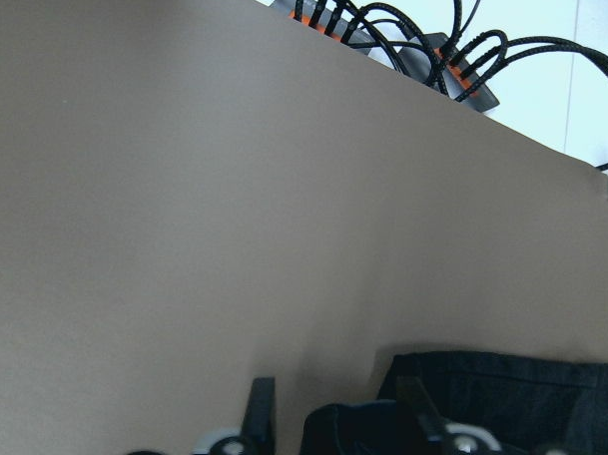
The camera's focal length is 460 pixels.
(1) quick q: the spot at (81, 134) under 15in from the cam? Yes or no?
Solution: yes
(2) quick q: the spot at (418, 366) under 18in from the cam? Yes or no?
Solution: yes
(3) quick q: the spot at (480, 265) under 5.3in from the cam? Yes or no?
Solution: no
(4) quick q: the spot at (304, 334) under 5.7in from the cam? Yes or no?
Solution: no
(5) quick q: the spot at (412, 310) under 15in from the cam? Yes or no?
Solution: yes
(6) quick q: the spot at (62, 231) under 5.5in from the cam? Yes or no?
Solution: no
